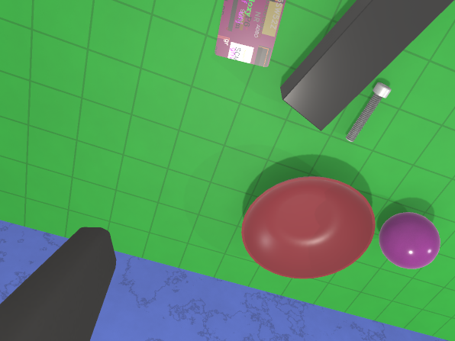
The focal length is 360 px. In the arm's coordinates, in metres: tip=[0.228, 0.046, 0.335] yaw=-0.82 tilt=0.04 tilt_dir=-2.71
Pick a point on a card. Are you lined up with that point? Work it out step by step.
Card: at (249, 30)
Where the gripper would land: (264, 24)
Offset right in the image ~ -0.015 m
Offset up in the image ~ -0.005 m
Image right, in the arm's axes = (cos(yaw), sin(yaw)) = (cos(-0.82), sin(-0.82)) = (0.682, -0.731)
Image up, in the arm's axes = (-sin(yaw), cos(yaw)) = (0.731, 0.682)
Move = offset right * image right + offset up * image up = -0.015 * (0.682, -0.731) + (-0.005) * (0.731, 0.682) = (-0.014, 0.008) m
Goal = tip + move = (0.228, 0.046) + (-0.014, 0.008) = (0.214, 0.054) m
Length of the move = sqrt((-0.014)**2 + 0.008**2) = 0.016 m
Lined up (within 0.02 m)? 0.016 < 0.02, so yes
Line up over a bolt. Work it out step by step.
Bolt: at (369, 110)
Where the gripper would land: (264, 24)
Offset right in the image ~ 0.109 m
Offset up in the image ~ -0.080 m
Image right, in the arm's axes = (cos(yaw), sin(yaw)) = (cos(-0.82), sin(-0.82)) = (0.682, -0.731)
Image up, in the arm's axes = (-sin(yaw), cos(yaw)) = (0.731, 0.682)
Move = offset right * image right + offset up * image up = 0.109 * (0.682, -0.731) + (-0.080) * (0.731, 0.682) = (0.016, -0.134) m
Goal = tip + move = (0.228, 0.046) + (0.016, -0.134) = (0.244, -0.088) m
Length of the move = sqrt(0.016**2 + (-0.134)**2) = 0.135 m
Lined up already (within 0.02 m)? 0.135 >= 0.02, so no
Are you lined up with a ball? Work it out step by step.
Ball: at (409, 240)
Where the gripper would land: (264, 24)
Offset right in the image ~ 0.165 m
Offset up in the image ~ -0.213 m
Image right, in the arm's axes = (cos(yaw), sin(yaw)) = (cos(-0.82), sin(-0.82)) = (0.682, -0.731)
Image up, in the arm's axes = (-sin(yaw), cos(yaw)) = (0.731, 0.682)
Move = offset right * image right + offset up * image up = 0.165 * (0.682, -0.731) + (-0.213) * (0.731, 0.682) = (-0.043, -0.266) m
Goal = tip + move = (0.228, 0.046) + (-0.043, -0.266) = (0.185, -0.220) m
Length of the move = sqrt((-0.043)**2 + (-0.266)**2) = 0.269 m
Lined up (within 0.02 m)? 0.269 >= 0.02, so no
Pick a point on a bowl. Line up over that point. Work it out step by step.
Bowl: at (308, 227)
Where the gripper would land: (264, 24)
Offset right in the image ~ 0.062 m
Offset up in the image ~ -0.241 m
Image right, in the arm's axes = (cos(yaw), sin(yaw)) = (cos(-0.82), sin(-0.82)) = (0.682, -0.731)
Image up, in the arm's axes = (-sin(yaw), cos(yaw)) = (0.731, 0.682)
Move = offset right * image right + offset up * image up = 0.062 * (0.682, -0.731) + (-0.241) * (0.731, 0.682) = (-0.134, -0.210) m
Goal = tip + move = (0.228, 0.046) + (-0.134, -0.210) = (0.094, -0.164) m
Length of the move = sqrt((-0.134)**2 + (-0.210)**2) = 0.249 m
Lined up already (within 0.02 m)? 0.249 >= 0.02, so no
